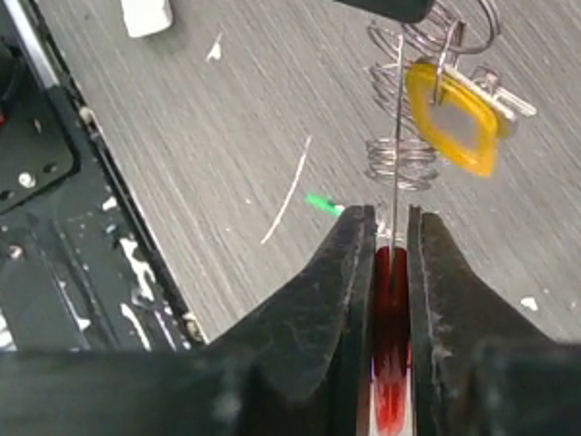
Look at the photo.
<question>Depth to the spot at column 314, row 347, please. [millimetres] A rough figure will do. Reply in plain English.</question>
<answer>The distance between the lens and the spot at column 314, row 347 is 83 millimeters.</answer>
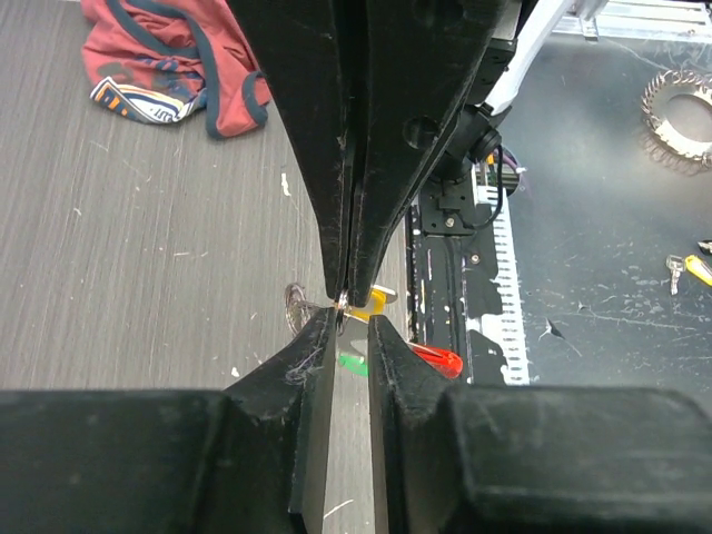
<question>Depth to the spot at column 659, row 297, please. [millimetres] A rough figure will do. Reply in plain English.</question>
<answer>The distance between the lens and the spot at column 659, row 297 is 537 millimeters.</answer>
